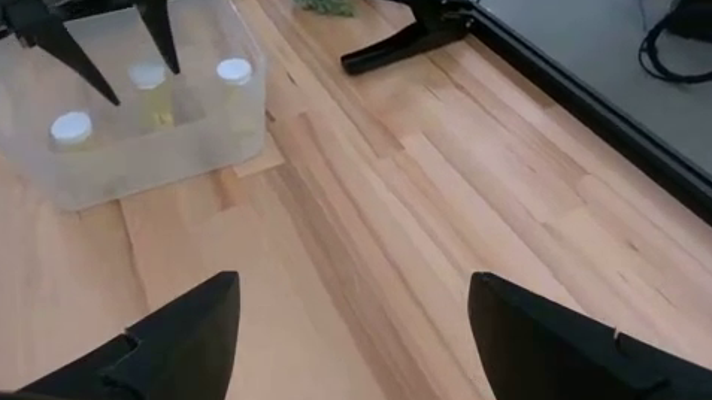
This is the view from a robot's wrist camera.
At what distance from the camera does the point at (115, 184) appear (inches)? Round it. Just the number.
14
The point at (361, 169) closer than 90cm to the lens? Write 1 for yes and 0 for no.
1
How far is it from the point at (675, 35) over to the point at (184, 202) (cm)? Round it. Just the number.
230
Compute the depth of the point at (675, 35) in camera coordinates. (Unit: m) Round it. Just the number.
2.06
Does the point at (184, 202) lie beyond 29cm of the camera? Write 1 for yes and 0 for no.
1
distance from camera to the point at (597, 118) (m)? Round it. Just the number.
0.43
